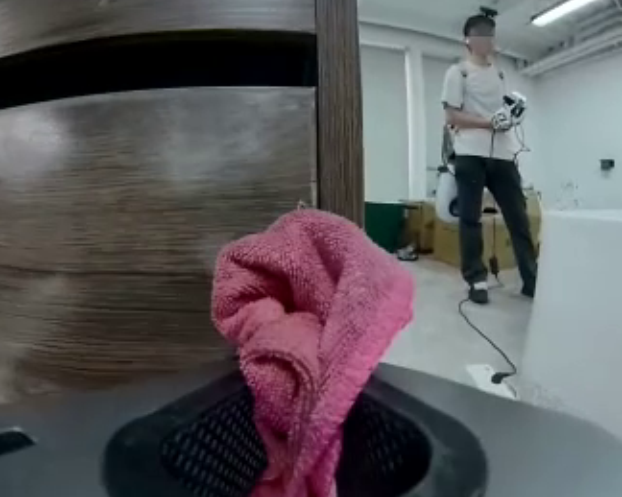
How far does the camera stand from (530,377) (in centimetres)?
87.9

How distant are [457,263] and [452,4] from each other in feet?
9.711

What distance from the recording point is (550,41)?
105.13 inches

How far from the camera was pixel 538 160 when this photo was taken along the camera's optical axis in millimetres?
3603

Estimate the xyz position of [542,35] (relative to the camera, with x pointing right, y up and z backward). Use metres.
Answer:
(3.092, 2.691, -2.604)

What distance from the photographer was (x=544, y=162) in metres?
3.545

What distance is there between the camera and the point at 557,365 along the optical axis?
0.774 m

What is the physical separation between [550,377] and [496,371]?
0.191 m

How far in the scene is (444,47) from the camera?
122.59 inches

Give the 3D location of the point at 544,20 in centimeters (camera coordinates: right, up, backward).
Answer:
(254.1, 234.8, -203.5)

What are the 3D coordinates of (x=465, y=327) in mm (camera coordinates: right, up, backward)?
(740, -391, -1305)

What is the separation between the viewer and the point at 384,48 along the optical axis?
305.4 centimetres

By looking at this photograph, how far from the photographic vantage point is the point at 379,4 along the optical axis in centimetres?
263.0

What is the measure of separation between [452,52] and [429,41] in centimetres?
37.2

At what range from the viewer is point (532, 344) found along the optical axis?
2.914ft

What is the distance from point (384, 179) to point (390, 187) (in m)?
0.122
